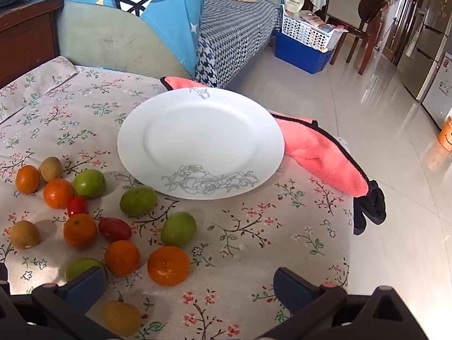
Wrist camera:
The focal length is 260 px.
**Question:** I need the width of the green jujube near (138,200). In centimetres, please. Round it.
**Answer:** 4 cm.

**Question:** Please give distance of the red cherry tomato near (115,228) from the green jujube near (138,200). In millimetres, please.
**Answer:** 34 mm.

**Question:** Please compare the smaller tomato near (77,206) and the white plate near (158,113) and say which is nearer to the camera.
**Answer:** The smaller tomato.

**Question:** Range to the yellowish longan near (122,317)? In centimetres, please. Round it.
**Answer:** 17 cm.

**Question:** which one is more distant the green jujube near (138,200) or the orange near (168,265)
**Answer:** The green jujube.

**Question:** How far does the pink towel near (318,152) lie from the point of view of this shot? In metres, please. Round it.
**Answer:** 0.30 m.

